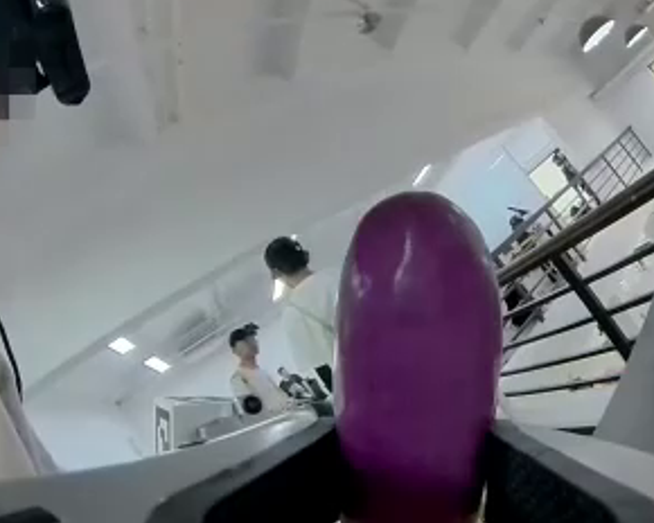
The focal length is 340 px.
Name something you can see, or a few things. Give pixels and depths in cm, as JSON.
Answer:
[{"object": "eggplant", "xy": [418, 368], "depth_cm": 7.9}]

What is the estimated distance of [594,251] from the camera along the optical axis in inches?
130.53

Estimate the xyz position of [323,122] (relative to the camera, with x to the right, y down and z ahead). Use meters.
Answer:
(-0.062, -1.246, 2.990)

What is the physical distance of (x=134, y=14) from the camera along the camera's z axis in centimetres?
166.5

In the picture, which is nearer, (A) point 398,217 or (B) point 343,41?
(A) point 398,217

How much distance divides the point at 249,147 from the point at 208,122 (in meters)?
0.399

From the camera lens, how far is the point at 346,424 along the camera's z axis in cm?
9.0

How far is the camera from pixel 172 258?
230.4cm

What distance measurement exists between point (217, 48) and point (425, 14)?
92.92 inches

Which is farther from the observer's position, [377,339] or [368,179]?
[368,179]

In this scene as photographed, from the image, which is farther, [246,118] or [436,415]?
[246,118]

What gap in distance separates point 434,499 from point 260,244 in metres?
2.469

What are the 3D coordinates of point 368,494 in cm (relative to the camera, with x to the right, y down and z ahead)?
(0.9, 6.7, 8.6)

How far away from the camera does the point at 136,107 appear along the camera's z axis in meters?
2.261

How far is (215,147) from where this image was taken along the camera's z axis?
263.3 centimetres

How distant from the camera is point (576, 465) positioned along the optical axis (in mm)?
53

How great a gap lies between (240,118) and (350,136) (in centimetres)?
97.5

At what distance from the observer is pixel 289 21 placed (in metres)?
2.411
